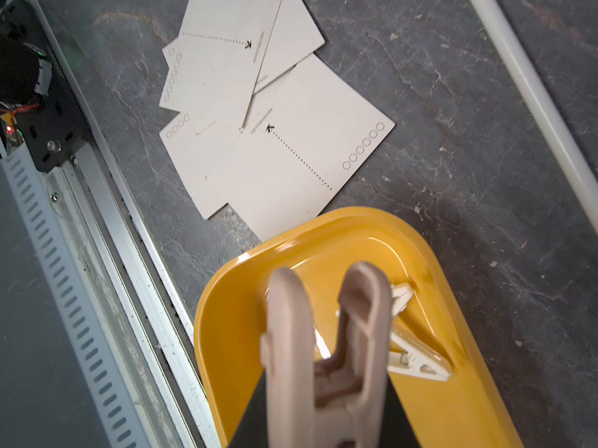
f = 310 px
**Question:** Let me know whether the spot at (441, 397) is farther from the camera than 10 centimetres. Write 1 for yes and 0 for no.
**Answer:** 1

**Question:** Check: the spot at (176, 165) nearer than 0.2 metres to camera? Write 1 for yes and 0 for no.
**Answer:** 0

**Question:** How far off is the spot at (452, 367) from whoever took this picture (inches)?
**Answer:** 8.8 inches

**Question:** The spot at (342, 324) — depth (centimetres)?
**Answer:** 7.4 centimetres

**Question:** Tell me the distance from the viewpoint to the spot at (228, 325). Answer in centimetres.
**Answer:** 23.7 centimetres

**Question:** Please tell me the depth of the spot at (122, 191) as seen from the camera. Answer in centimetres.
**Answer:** 32.2 centimetres

